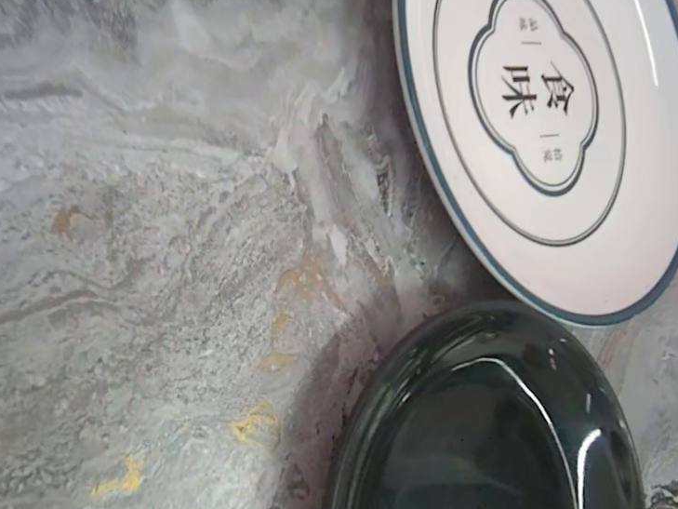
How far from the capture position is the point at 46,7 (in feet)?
0.527

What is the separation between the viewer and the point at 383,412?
0.604ft

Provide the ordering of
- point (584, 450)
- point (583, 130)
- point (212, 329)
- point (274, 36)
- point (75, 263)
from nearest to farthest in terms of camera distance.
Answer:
point (75, 263), point (212, 329), point (274, 36), point (584, 450), point (583, 130)

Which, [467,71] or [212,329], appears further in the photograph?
[467,71]

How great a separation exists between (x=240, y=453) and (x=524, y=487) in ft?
0.382

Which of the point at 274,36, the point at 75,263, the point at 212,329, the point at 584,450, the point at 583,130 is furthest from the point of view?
the point at 583,130

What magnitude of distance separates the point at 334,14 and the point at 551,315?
0.124 metres

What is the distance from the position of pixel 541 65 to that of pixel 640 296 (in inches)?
3.81

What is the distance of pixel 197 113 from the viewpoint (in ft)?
0.598

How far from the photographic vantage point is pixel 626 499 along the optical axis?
0.244 metres

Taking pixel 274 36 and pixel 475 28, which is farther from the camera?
pixel 475 28

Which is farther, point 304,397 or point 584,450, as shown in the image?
point 584,450

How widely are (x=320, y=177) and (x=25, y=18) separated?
94 millimetres

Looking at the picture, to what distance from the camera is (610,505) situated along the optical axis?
0.798 ft

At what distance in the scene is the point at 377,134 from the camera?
225mm

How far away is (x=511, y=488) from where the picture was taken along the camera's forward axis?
0.229 m

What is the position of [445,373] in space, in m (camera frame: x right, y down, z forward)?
(0.033, 0.037, 0.206)

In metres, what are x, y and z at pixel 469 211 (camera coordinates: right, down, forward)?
(0.044, -0.012, 0.231)

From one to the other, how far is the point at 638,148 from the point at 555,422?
134 mm

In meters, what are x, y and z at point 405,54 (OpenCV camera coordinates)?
(0.019, -0.058, 0.212)

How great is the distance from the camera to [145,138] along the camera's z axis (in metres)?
0.171

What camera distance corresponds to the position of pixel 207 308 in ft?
0.567

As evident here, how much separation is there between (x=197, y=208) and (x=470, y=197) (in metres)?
0.103
